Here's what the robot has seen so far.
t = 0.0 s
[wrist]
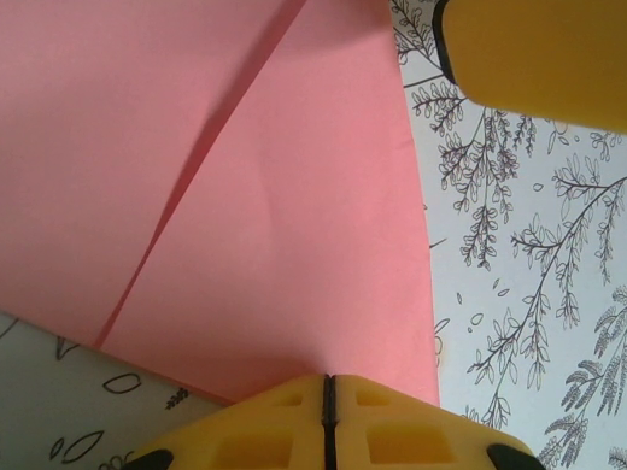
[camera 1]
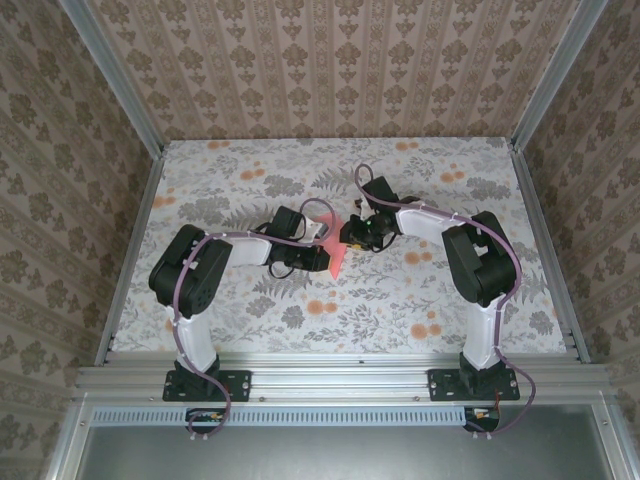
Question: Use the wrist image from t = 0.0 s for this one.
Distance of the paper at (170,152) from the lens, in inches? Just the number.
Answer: 3.2

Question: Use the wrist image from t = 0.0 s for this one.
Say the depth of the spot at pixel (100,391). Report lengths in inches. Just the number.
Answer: 2.9

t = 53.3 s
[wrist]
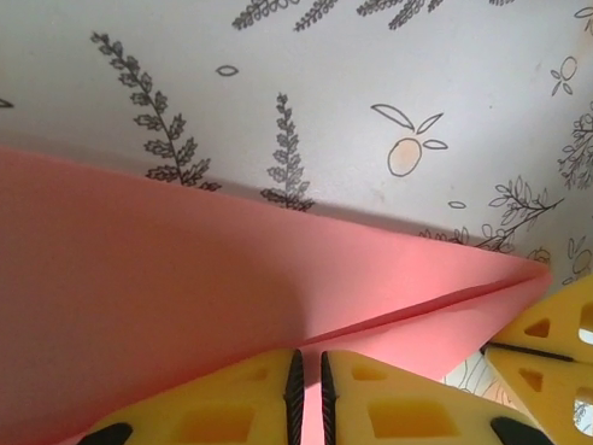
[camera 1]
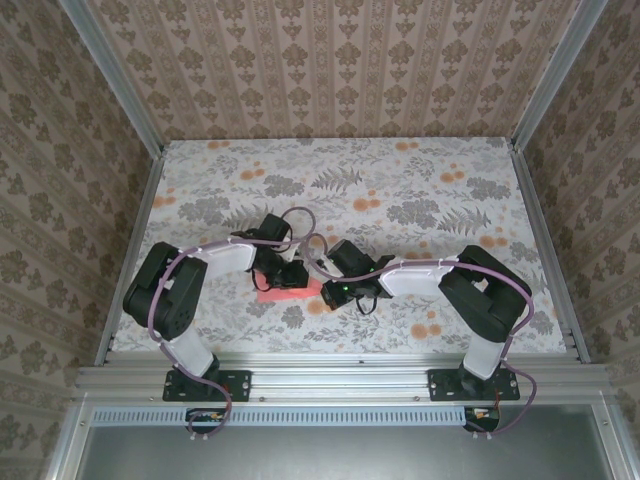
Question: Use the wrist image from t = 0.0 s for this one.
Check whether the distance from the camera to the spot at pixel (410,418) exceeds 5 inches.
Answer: No.

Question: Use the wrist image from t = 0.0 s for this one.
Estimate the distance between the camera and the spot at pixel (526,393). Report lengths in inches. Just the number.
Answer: 5.5

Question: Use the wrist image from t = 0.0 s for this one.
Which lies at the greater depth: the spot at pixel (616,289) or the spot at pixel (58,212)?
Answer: spot at pixel (616,289)

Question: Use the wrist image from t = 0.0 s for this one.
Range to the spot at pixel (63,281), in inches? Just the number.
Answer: 2.8

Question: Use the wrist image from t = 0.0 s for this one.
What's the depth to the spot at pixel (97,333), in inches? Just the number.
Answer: 2.9

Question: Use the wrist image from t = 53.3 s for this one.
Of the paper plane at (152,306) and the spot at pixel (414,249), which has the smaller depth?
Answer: paper plane at (152,306)

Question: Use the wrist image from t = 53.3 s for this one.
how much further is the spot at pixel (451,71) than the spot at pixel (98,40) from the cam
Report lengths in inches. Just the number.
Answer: 1.2

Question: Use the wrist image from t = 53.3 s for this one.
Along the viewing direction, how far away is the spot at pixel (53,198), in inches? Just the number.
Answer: 2.5

